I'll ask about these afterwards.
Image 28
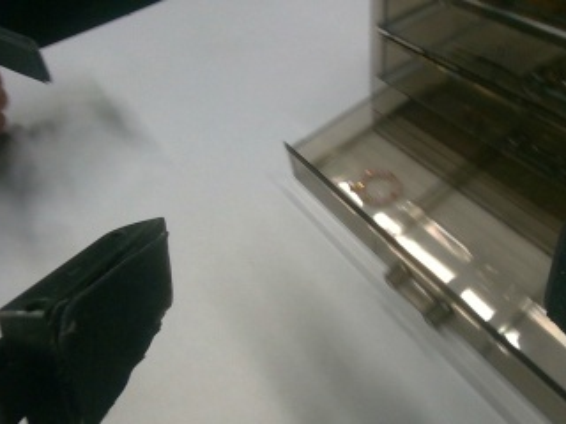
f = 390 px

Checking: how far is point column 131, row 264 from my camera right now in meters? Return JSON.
{"estimate_m": 0.070}
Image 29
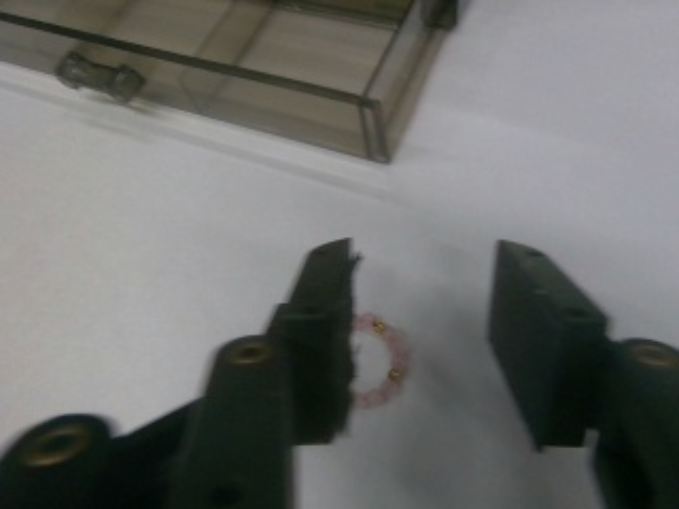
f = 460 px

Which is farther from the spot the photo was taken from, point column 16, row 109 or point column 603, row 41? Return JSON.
{"estimate": "point column 16, row 109"}
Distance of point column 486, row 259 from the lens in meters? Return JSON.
{"estimate_m": 0.140}
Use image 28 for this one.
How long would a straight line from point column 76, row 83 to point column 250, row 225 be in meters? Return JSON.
{"estimate_m": 0.259}
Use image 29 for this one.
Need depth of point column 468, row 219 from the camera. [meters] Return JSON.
{"estimate_m": 0.147}
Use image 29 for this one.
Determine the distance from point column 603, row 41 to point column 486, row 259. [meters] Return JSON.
{"estimate_m": 0.107}
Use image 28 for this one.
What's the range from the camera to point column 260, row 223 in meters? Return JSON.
{"estimate_m": 0.238}
